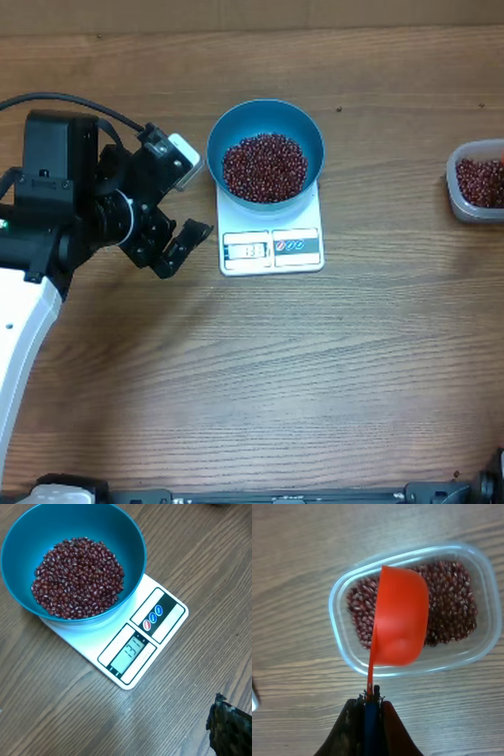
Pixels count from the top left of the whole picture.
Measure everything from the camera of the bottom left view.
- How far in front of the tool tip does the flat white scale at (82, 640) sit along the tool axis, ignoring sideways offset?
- Roughly 20.1 centimeters.
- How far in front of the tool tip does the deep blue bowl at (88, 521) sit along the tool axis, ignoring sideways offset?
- Roughly 27.3 centimeters.
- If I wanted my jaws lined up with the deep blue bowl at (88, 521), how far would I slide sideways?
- It's 2.1 centimeters left.
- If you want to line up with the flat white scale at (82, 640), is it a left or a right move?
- Left, I think.
